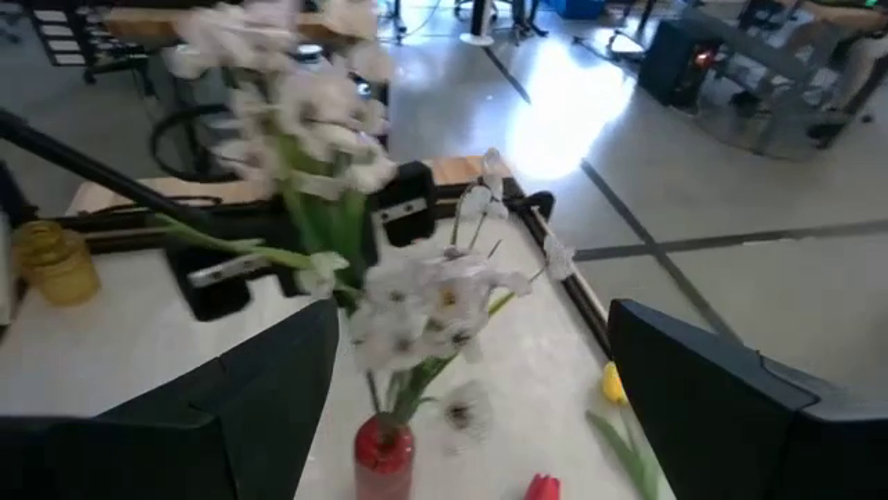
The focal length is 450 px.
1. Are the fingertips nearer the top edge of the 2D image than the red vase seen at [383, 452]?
Yes.
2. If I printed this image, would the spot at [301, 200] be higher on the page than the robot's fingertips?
Yes.
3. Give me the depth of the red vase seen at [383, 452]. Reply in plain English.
Close to 35.6 cm.
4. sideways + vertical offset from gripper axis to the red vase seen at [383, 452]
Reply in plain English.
You'd move 5.8 cm left and 22.3 cm down.
